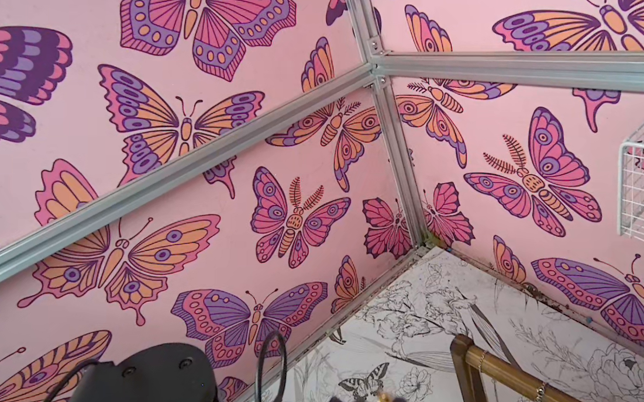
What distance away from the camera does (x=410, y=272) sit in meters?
0.824

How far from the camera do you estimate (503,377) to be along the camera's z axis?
0.324 metres

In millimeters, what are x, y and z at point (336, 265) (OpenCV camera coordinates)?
(37, 127, 846)

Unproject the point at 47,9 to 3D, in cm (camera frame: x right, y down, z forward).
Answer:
(-33.2, -22.1, 53.8)

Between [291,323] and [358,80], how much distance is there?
0.474m

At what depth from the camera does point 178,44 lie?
2.001 ft

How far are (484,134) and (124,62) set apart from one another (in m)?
0.544

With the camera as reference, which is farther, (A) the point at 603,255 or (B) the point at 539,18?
(A) the point at 603,255

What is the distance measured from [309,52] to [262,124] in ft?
0.497

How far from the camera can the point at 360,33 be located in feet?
2.389

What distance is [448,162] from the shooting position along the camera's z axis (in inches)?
28.89

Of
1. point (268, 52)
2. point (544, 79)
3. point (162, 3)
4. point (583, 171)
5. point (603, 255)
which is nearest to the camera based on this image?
point (544, 79)

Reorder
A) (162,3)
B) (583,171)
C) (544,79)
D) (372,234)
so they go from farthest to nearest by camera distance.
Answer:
(372,234) > (162,3) > (583,171) > (544,79)

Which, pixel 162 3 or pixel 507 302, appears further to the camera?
pixel 507 302

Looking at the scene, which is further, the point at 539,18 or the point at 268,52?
the point at 268,52

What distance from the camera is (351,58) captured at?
74.5cm

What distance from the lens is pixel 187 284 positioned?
70.3 centimetres

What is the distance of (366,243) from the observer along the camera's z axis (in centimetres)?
87.3

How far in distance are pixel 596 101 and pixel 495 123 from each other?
0.542 ft

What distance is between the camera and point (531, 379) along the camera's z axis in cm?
30.9

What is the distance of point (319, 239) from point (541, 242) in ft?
1.366

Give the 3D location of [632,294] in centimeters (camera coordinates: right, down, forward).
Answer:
(45.3, 12.7, 51.5)

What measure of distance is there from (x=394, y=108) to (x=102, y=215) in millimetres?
526
